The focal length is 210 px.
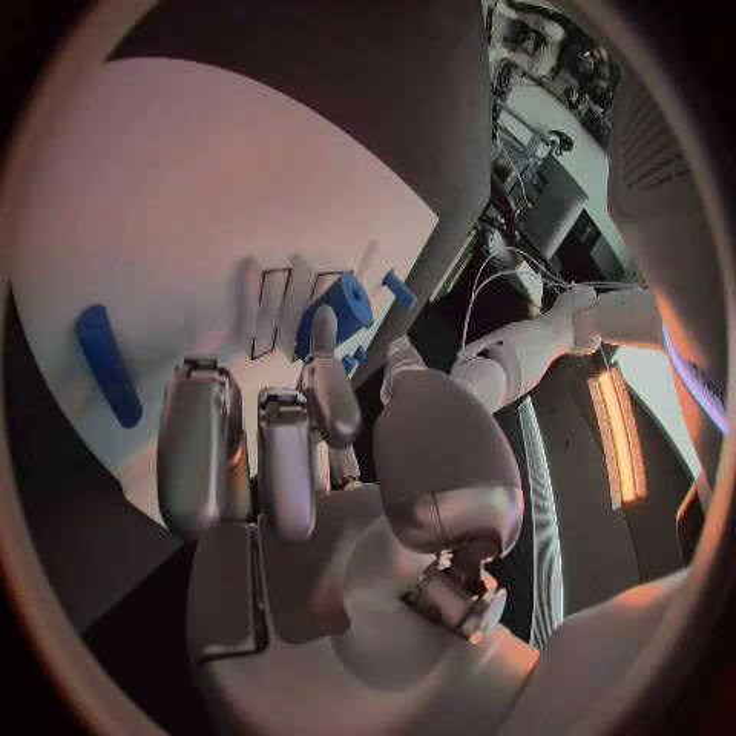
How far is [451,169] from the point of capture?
0.203 meters

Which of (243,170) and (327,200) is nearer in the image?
(243,170)

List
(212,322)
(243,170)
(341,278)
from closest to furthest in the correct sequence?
(243,170) < (212,322) < (341,278)

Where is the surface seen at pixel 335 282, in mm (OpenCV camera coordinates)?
(-19, -44, 131)

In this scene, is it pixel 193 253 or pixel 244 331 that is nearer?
pixel 193 253

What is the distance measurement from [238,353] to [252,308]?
0.035m

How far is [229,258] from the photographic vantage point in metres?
0.084

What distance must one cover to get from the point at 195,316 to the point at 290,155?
0.261ft

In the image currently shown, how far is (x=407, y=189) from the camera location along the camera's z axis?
165mm

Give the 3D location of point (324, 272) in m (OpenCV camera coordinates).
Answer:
(-0.025, -0.047, 0.122)

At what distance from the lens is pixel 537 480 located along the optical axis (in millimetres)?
1594

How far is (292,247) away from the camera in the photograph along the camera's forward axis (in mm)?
113

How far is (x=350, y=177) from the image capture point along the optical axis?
0.111 meters

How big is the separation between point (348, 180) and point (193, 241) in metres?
0.094

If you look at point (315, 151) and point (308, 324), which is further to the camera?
point (308, 324)

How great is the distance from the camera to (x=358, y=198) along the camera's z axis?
12.9cm

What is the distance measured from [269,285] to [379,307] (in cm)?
21.6

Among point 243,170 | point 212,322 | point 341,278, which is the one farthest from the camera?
point 341,278

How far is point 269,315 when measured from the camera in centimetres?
11.5

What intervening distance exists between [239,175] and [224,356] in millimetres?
89

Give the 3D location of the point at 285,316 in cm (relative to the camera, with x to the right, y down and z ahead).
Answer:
(-5.0, -2.6, 12.7)

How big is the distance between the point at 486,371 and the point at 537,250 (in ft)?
1.789

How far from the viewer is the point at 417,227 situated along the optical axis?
0.237 metres
